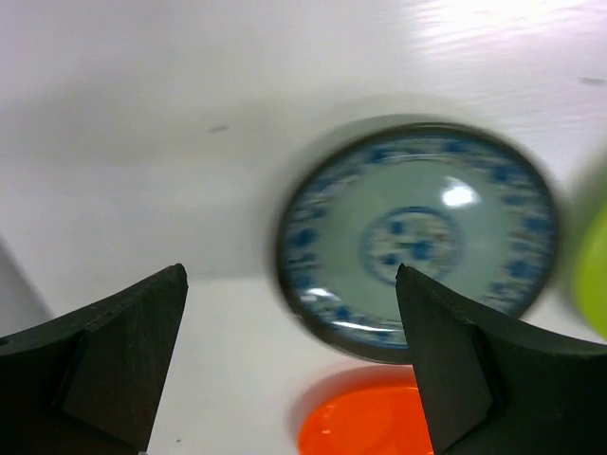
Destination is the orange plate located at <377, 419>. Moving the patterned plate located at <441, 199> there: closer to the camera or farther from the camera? farther
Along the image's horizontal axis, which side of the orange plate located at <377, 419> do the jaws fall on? left
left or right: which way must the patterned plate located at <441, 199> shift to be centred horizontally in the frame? left
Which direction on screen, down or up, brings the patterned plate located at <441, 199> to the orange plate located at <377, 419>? down
